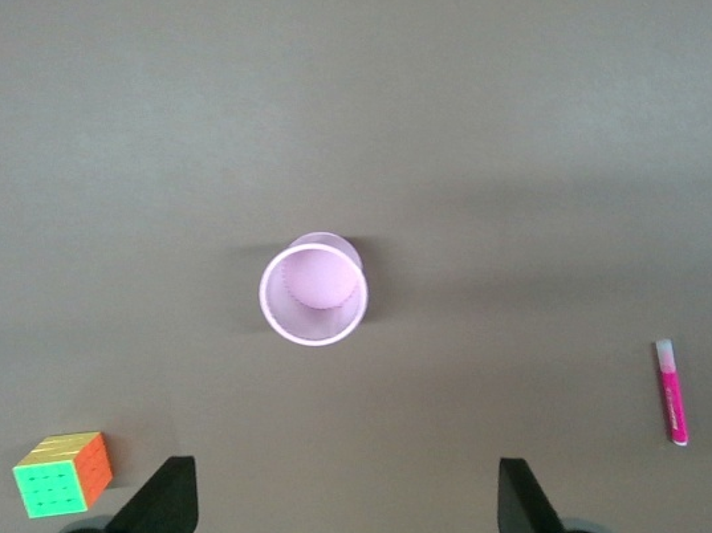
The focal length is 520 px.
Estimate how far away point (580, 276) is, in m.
0.542
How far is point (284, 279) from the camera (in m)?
0.518
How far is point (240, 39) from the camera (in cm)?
47.4
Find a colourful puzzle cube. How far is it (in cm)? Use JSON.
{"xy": [65, 473], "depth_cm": 50.9}
